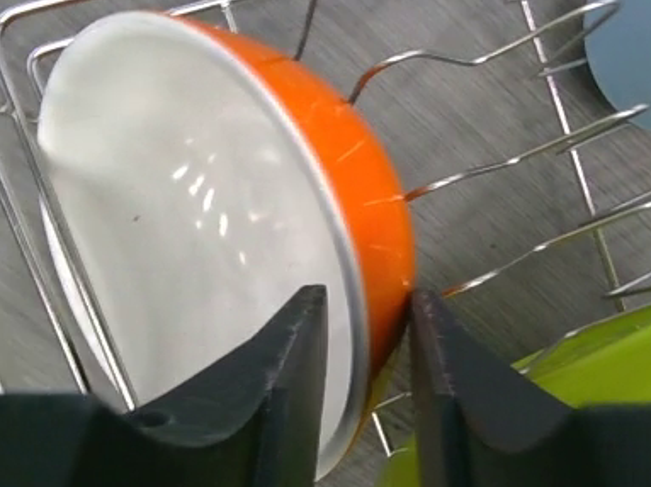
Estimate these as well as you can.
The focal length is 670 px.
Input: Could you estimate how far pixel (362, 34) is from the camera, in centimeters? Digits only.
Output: 25.4
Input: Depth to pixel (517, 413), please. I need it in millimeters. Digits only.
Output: 77
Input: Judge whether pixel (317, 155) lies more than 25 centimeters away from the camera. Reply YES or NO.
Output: NO.
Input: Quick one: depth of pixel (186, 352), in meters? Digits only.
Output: 0.183
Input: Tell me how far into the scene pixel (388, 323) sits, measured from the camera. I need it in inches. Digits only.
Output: 5.2
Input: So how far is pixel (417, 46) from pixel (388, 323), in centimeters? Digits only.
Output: 16.1
